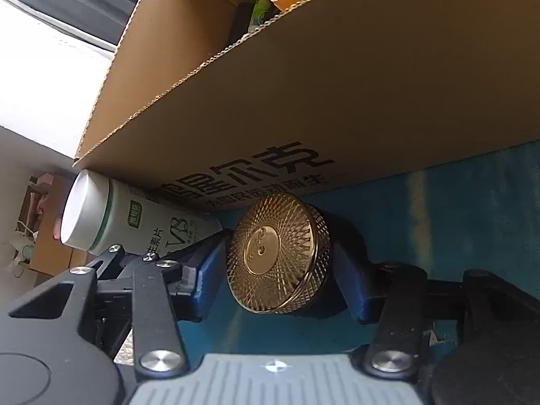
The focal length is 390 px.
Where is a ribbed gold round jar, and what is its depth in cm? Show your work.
Pixel: (278, 257)
Endpoints: (279, 192), (279, 313)
Size in the image = 313 - 192 = 121 px
Real size ≈ 4.5 cm
Distance = focal length * real size / size in the image = 390 * 4.5 / 121 = 14.5 cm
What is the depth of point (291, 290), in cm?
12.8
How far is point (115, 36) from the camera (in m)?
1.06
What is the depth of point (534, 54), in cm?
9.0
